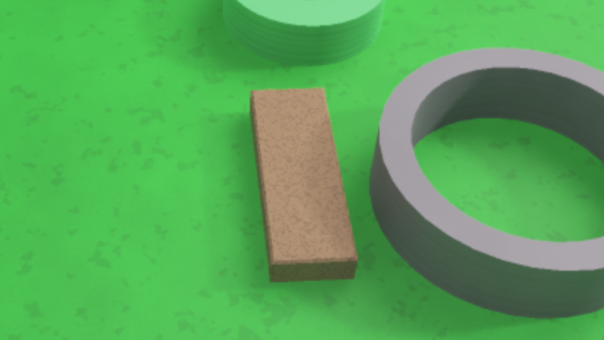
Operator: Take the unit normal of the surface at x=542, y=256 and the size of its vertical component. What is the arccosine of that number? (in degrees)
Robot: 0 degrees
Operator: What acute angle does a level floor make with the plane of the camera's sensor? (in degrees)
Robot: 43 degrees
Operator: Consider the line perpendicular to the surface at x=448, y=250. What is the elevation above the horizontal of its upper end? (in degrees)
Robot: 0 degrees
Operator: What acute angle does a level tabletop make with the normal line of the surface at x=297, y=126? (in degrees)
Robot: 90 degrees
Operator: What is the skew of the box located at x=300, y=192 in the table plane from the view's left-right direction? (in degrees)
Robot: 83 degrees
